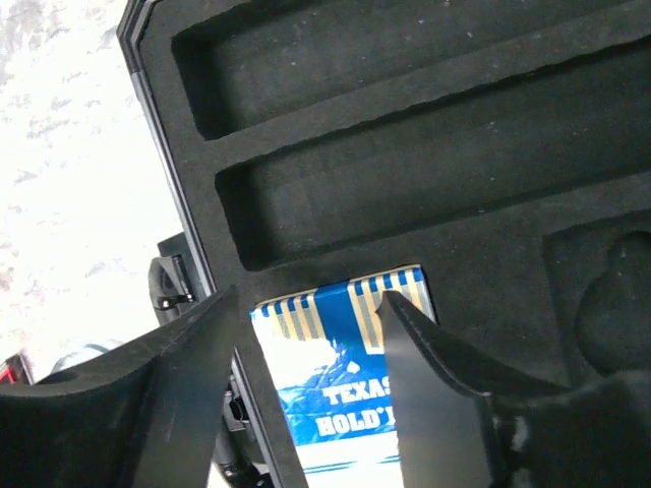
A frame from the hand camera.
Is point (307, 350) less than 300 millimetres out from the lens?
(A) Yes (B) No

A

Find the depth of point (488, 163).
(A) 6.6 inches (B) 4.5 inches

A

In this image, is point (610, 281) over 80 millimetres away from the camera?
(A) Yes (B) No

A

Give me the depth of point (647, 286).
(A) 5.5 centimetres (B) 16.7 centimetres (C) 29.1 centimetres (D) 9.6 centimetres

B

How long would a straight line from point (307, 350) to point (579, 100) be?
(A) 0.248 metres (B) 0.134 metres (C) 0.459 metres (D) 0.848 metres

B

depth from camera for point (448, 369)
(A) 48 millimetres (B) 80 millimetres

B

